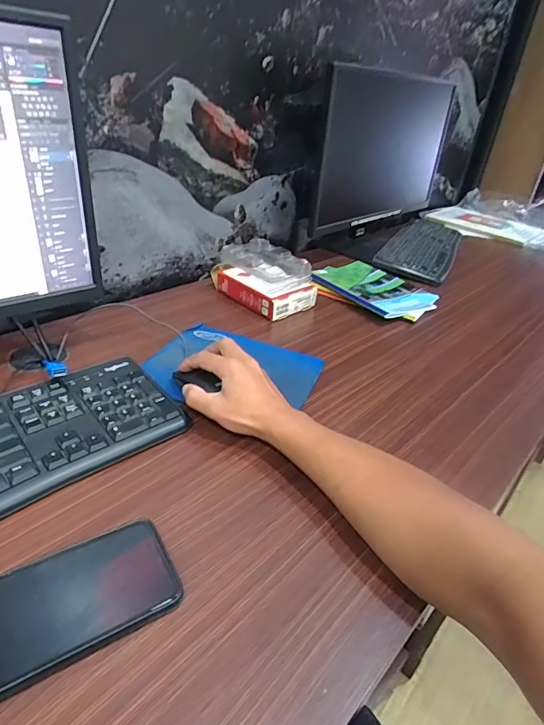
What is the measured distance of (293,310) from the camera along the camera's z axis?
0.750m

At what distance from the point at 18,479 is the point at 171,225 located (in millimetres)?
524

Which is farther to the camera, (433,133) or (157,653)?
(433,133)

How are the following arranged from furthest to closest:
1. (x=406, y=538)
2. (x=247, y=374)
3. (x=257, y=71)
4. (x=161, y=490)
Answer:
(x=257, y=71) → (x=247, y=374) → (x=161, y=490) → (x=406, y=538)

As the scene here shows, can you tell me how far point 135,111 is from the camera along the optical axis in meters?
0.653

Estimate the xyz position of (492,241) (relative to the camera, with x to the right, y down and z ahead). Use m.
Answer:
(0.655, -0.359, 1.335)

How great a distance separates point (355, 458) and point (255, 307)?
1.306 ft

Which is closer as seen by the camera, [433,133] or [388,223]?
[433,133]

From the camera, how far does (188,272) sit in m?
0.850

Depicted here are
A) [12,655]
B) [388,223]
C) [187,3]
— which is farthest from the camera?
[388,223]

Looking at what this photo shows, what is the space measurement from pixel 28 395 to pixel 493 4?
159.7 centimetres

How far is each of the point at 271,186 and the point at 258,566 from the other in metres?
0.763

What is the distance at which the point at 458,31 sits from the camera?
120.6 centimetres

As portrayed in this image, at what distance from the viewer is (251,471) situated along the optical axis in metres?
0.451

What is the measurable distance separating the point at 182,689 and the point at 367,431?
320 millimetres

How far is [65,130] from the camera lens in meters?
0.477

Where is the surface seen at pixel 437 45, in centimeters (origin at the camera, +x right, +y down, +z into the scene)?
(41.8, -80.1, 113.6)

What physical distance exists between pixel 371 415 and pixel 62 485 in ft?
1.133

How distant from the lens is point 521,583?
0.955 feet

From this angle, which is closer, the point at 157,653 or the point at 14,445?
the point at 157,653

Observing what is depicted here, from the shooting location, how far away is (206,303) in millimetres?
808

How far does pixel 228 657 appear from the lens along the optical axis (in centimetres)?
30.6

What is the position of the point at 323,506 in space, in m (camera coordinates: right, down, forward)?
(0.047, 0.134, 0.418)
